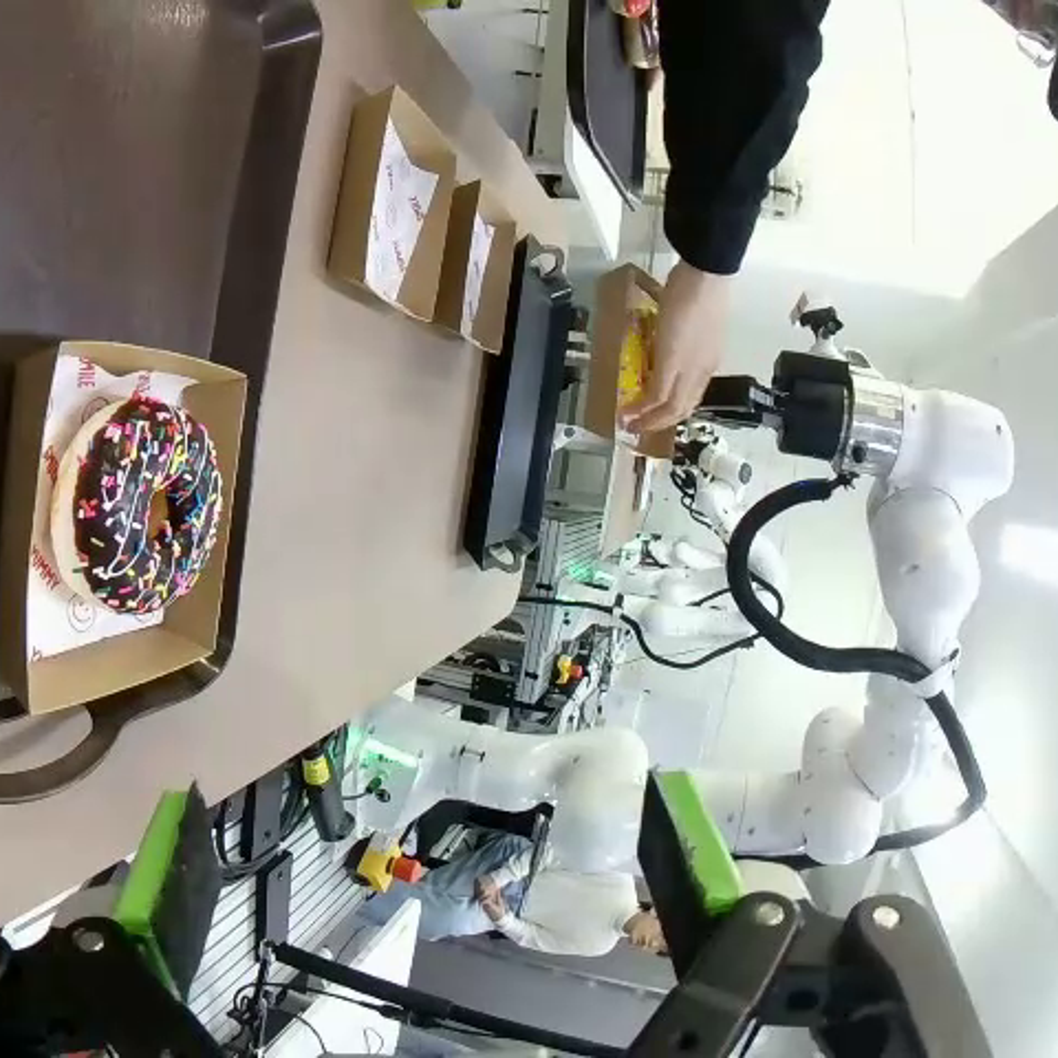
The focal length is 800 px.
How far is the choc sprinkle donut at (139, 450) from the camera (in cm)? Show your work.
Physical span: about 8.9 cm
Edge pixels: (108, 607), (166, 403)
Span in pixels = sqrt((166 - 108)^2 + (607 - 403)^2) = 212 px
Distance from the camera = focal length * physical span / span in pixels = 800 * 8.9 / 212 = 33.6 cm
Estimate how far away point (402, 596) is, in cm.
73.9
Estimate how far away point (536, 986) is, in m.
3.256
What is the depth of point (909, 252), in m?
3.535
